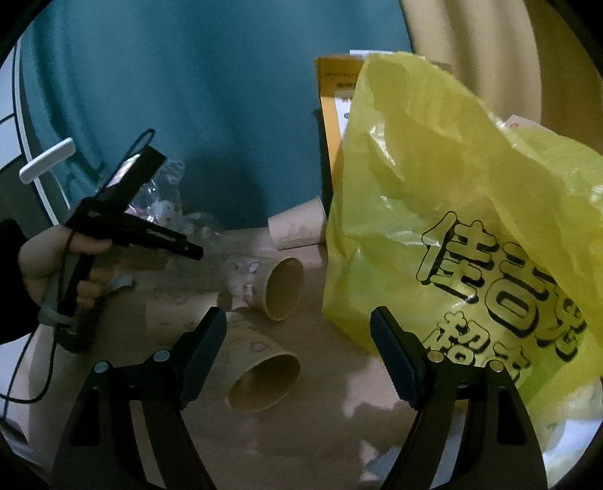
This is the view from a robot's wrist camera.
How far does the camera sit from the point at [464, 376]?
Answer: From the lens, the point at [464, 376] is about 59 millimeters away.
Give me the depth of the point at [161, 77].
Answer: The z-distance from the camera to the point at [161, 77] is 261 millimeters.
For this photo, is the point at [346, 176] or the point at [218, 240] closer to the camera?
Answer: Comparing the point at [346, 176] with the point at [218, 240], the nearer to the camera is the point at [346, 176].
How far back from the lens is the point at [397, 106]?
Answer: From where the picture was taken, the point at [397, 106] is about 110 millimeters away.
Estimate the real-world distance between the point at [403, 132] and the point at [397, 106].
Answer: The vector from the point at [403, 132] to the point at [397, 106] has a length of 16 millimeters.
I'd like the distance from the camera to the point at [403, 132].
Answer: Measured from the camera, the point at [403, 132] is 118 millimeters away.
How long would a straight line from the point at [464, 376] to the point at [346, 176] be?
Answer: The segment joining the point at [464, 376] and the point at [346, 176] has a length of 145 millimeters.
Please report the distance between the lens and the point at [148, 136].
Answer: In camera coordinates, the point at [148, 136] has a depth of 324 millimeters.
